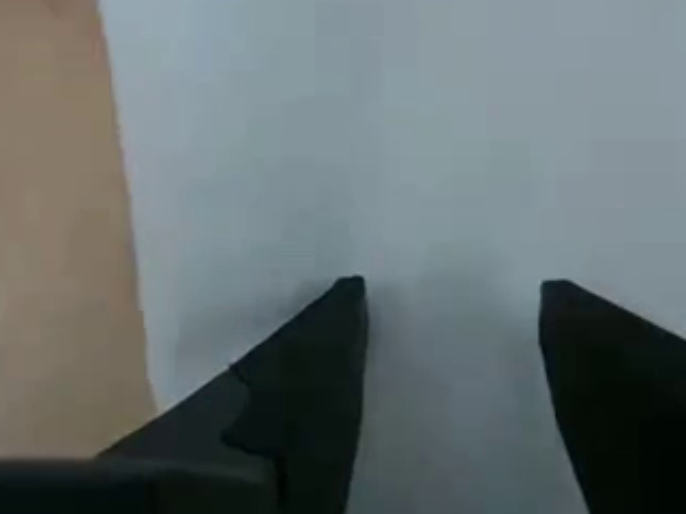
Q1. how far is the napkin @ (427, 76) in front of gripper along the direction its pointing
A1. 0.031 m

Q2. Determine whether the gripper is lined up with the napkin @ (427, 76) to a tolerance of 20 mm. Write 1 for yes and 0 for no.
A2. 0

